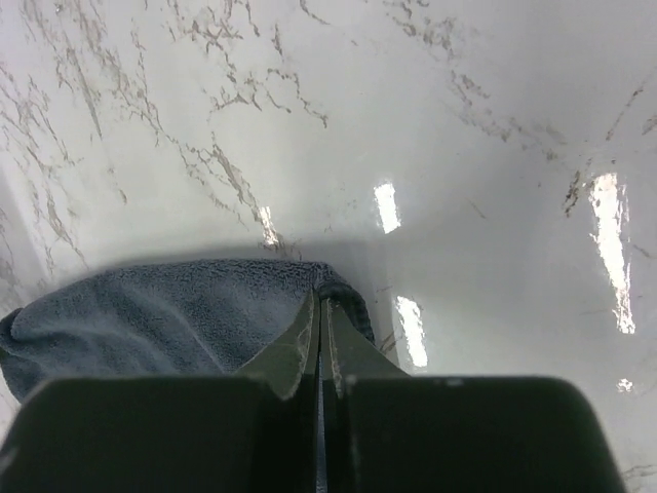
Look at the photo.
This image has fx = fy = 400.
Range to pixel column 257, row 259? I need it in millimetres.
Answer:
Roughly 183 millimetres
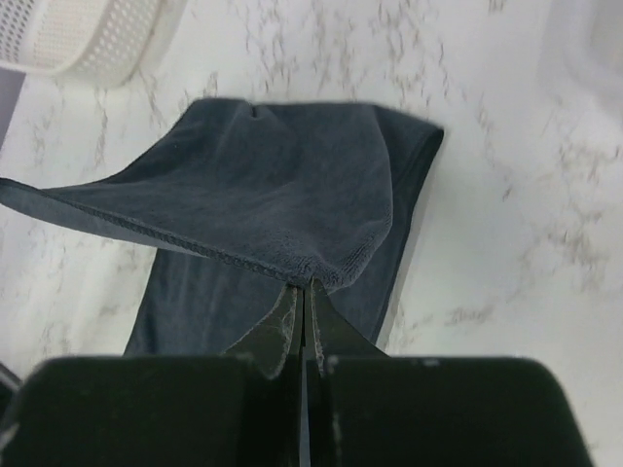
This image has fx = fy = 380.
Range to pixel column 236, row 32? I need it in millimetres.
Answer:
Roughly 469 millimetres
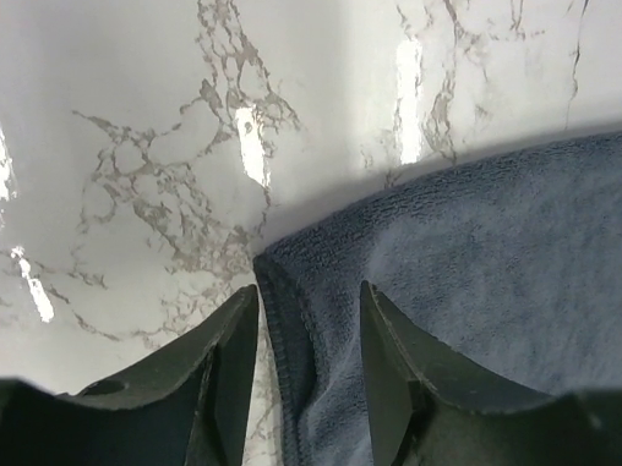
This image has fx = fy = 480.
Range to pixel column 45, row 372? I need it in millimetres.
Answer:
Roughly 158 millimetres
